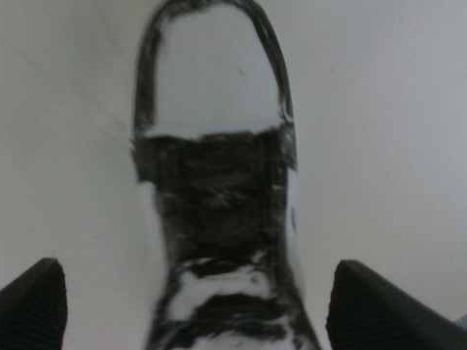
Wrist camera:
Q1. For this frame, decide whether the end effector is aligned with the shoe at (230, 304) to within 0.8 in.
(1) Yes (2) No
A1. 1

